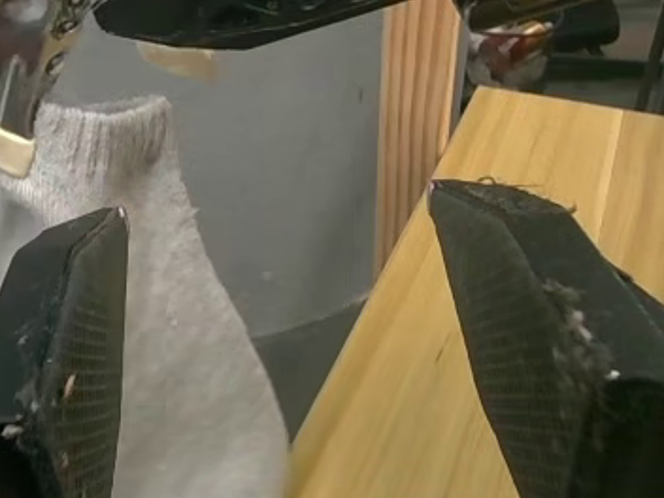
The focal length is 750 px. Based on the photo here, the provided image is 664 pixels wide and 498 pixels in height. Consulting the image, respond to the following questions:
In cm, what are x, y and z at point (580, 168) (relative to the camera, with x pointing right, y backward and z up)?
(15.6, -49.0, 5.2)

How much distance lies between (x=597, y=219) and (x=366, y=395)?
0.19 meters

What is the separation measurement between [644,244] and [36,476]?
16.72 inches

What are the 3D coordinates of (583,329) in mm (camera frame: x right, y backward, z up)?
(23, -71, -7)

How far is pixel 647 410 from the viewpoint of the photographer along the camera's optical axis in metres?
0.07

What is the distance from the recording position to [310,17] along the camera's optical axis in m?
0.13

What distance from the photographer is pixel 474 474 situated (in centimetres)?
33.7

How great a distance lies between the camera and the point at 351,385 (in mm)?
365

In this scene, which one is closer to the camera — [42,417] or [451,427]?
[42,417]

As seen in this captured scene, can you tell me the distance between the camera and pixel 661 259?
430 millimetres

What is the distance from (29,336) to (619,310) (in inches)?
2.20

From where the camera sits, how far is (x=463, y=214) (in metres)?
0.10

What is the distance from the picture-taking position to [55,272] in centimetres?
7.6

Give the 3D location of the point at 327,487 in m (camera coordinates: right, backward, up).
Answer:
(-0.003, -0.328, -0.101)

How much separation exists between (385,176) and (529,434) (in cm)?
43.6

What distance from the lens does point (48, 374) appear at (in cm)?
6.5

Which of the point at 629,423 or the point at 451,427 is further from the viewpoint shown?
the point at 451,427

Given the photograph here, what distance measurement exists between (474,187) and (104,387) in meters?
0.06

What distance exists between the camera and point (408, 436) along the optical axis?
13.71 inches

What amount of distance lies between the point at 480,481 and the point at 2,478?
0.30m
